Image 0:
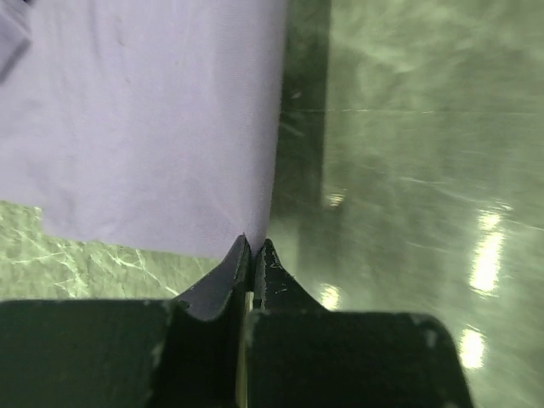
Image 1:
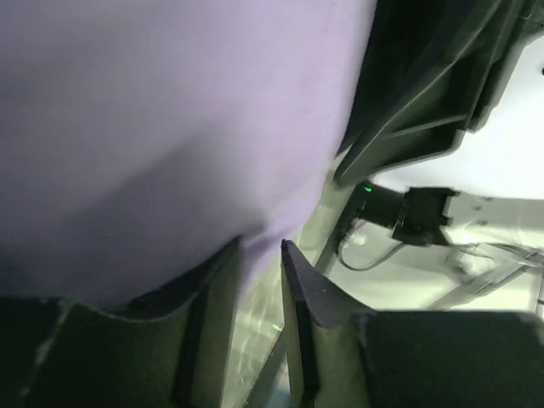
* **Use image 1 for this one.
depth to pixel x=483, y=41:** 15.3 cm
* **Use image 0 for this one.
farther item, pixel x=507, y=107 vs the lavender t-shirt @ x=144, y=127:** the lavender t-shirt @ x=144, y=127
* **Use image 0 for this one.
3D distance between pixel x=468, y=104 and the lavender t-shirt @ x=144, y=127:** 19.0 cm
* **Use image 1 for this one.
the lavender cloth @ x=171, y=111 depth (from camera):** 9.5 cm
